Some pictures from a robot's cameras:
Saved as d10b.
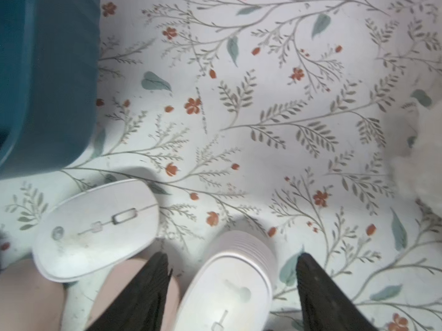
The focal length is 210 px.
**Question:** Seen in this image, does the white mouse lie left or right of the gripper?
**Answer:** left

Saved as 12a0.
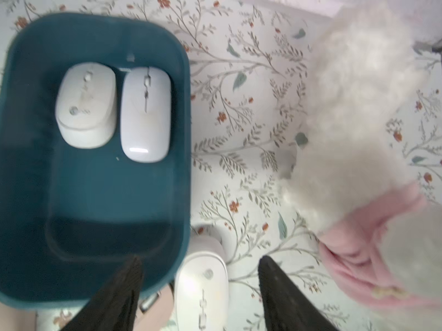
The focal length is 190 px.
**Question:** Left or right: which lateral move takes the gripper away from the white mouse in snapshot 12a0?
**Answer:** right

